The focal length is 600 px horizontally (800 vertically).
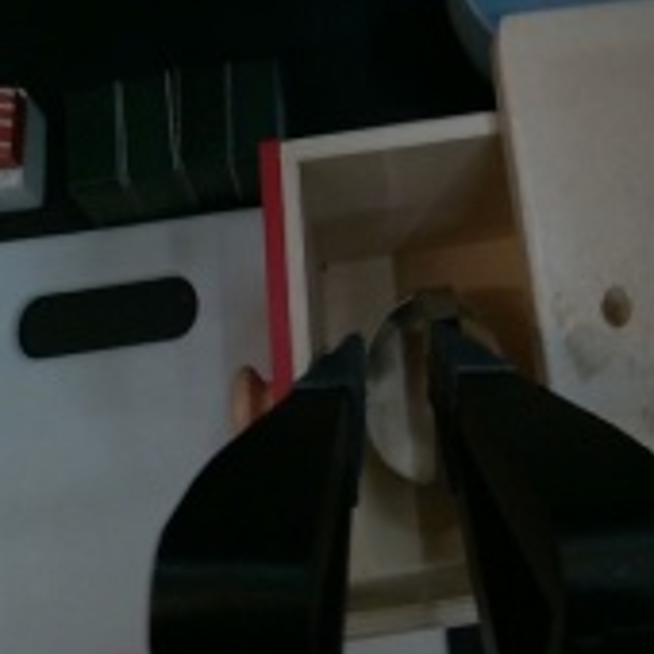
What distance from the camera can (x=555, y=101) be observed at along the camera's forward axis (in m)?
0.175

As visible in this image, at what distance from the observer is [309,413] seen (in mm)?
101

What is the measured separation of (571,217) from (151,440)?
201 mm

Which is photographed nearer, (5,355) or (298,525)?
(298,525)

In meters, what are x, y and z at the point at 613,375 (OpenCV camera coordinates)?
(0.077, 0.010, 0.158)

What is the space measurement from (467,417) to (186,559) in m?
0.054

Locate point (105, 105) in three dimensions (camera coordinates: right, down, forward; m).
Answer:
(-0.104, -0.078, 0.285)

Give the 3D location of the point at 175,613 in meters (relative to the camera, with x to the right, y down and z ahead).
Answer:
(-0.018, 0.025, 0.073)

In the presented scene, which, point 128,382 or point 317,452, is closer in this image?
point 317,452

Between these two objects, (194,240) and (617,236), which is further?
(194,240)

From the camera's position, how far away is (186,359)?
29.0 cm

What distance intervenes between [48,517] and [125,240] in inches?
4.05

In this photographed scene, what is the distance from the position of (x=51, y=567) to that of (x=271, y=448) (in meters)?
0.227

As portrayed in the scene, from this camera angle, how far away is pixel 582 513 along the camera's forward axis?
72 millimetres

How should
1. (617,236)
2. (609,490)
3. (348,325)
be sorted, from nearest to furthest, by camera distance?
(609,490)
(617,236)
(348,325)

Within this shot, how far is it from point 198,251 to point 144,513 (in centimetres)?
9.5

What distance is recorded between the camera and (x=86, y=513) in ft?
0.918

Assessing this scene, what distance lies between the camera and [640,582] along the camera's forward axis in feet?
0.227

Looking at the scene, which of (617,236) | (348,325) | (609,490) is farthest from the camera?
(348,325)

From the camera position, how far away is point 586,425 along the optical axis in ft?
0.295

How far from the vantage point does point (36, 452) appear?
0.940ft

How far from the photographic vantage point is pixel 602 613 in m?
0.070
